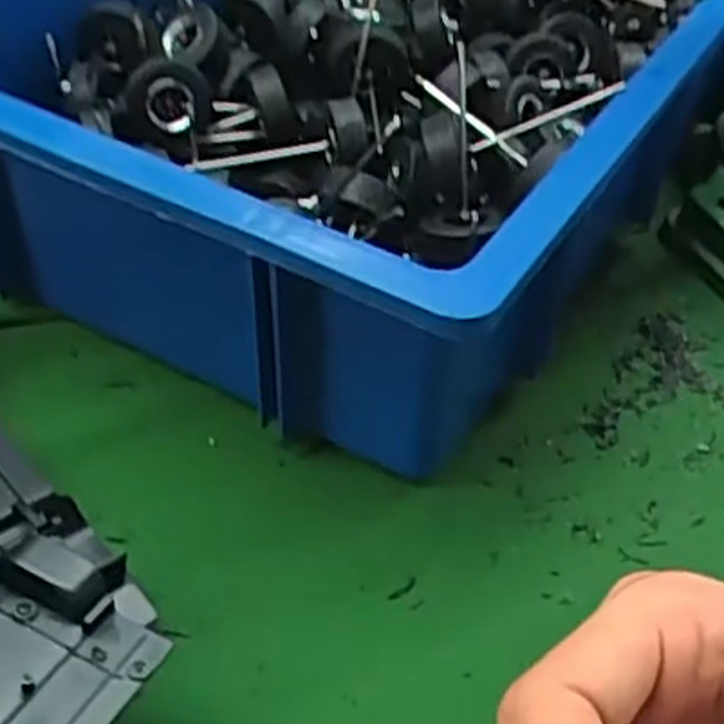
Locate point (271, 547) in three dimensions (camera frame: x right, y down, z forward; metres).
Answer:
(-0.034, 0.071, 0.398)

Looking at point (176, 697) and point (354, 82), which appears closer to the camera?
point (176, 697)

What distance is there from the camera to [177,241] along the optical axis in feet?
1.288

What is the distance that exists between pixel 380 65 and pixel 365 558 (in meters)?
0.267

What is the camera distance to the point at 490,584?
1.281ft

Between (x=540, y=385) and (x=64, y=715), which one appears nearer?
(x=64, y=715)

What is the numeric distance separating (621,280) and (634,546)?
174mm

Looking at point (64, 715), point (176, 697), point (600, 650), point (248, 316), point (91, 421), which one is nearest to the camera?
point (600, 650)

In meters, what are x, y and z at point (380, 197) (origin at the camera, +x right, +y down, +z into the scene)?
(0.008, -0.065, 0.430)

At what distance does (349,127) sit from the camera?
49.8 centimetres

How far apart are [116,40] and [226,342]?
0.792 ft

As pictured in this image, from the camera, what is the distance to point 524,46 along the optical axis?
0.571 m

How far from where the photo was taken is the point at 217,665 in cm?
36.1

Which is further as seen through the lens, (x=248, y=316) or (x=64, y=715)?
(x=248, y=316)

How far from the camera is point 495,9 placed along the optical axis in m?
0.641

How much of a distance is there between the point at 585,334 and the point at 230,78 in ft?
0.761

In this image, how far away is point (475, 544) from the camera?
0.403m

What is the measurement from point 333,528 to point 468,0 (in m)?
0.366

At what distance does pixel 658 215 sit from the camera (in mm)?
565

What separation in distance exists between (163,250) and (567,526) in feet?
0.622

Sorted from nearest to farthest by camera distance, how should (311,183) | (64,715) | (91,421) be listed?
(64,715)
(91,421)
(311,183)

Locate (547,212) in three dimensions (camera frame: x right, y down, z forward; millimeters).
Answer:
(66, -53, 380)

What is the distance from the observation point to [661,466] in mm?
441
